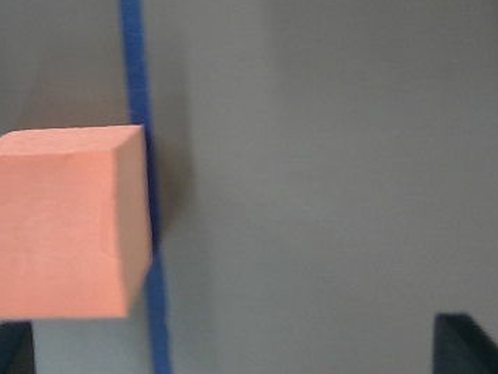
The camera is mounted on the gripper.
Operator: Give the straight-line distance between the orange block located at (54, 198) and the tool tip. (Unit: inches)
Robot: 3.8 inches
